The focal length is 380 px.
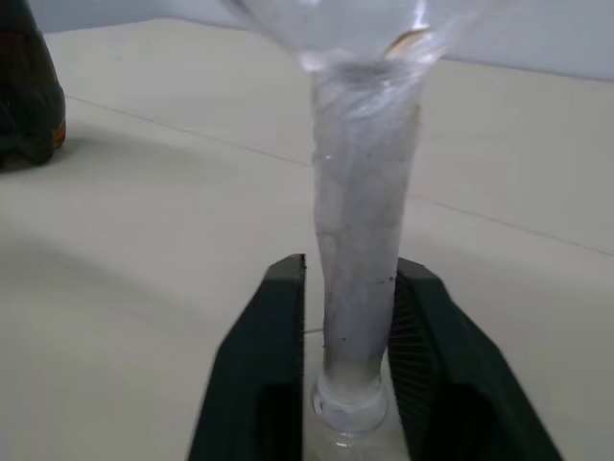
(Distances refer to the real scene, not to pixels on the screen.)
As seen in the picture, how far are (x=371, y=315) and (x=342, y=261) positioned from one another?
0.01 metres

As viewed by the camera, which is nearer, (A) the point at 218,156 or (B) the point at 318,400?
(B) the point at 318,400

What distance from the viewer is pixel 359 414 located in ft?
0.29

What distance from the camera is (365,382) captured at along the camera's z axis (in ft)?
0.27

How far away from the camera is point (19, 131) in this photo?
0.21m

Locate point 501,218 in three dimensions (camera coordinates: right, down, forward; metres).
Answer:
(0.106, -0.006, 0.197)

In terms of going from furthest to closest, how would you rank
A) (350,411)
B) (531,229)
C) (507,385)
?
(531,229), (350,411), (507,385)

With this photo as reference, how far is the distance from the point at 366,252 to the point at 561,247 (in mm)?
159

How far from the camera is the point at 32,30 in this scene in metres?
0.20

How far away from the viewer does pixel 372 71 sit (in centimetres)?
5.8

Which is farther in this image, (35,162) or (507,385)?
(35,162)

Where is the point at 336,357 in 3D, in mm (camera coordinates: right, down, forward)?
(8, 27, 81)

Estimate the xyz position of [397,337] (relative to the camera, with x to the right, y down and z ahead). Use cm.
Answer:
(2.0, 2.2, 7.7)

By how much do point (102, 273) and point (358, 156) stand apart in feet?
0.44

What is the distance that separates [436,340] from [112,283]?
0.430ft

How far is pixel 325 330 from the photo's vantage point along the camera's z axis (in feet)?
0.27

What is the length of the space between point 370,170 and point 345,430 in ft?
0.21

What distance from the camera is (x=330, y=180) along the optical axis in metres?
0.06

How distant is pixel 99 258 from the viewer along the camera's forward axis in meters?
0.16

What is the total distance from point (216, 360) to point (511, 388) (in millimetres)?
49

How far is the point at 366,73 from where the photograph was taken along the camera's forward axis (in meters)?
0.06

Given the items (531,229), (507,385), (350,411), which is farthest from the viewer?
(531,229)

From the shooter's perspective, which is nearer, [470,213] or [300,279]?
[300,279]
